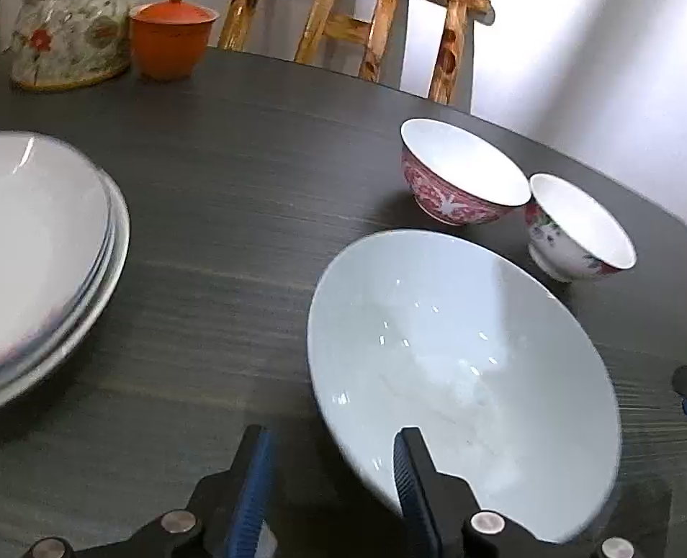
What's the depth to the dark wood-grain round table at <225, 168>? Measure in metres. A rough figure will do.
about 0.30 m
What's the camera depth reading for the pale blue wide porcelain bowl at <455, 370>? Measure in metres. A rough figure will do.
about 0.21 m
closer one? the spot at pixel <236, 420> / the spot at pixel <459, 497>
the spot at pixel <459, 497>
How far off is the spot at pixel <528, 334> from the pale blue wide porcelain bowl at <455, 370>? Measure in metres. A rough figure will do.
about 0.04 m
